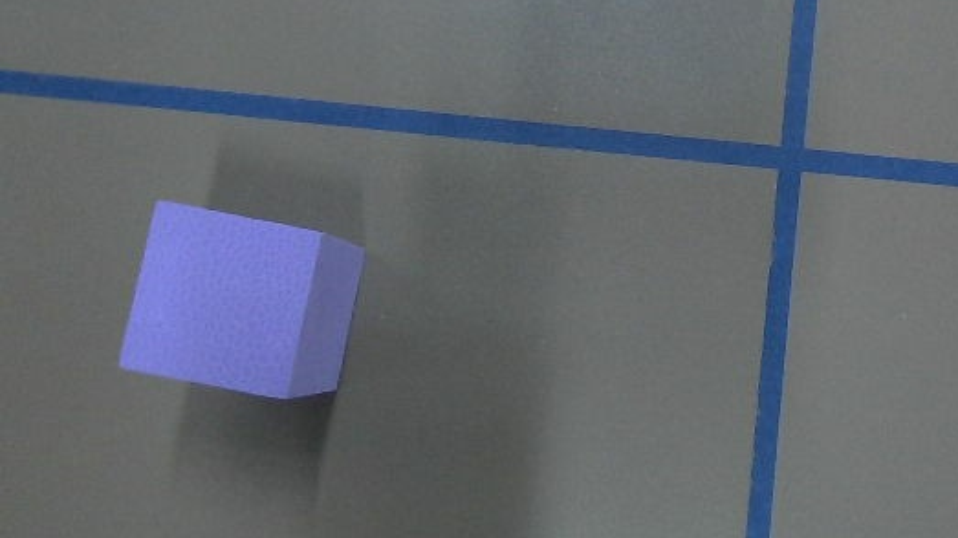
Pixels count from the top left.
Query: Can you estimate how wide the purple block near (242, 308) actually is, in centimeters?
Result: The purple block near (242, 308): about 7.9 centimeters.
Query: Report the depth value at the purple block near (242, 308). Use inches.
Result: It's about 11.6 inches away.
